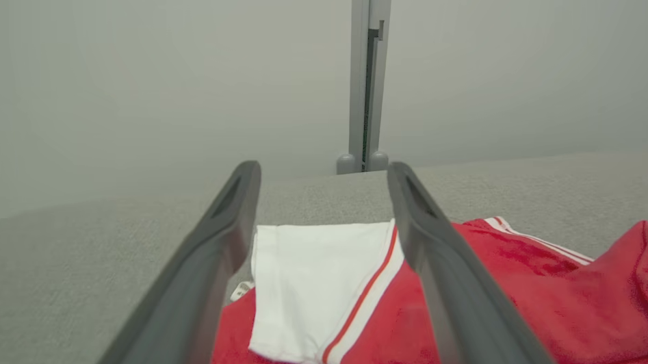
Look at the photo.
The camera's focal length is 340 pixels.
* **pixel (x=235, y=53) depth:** 56.6 cm.
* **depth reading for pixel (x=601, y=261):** 22.1 cm.
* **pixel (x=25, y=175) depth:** 63.7 cm.
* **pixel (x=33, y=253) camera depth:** 33.0 cm.
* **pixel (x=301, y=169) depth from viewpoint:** 70.3 cm.
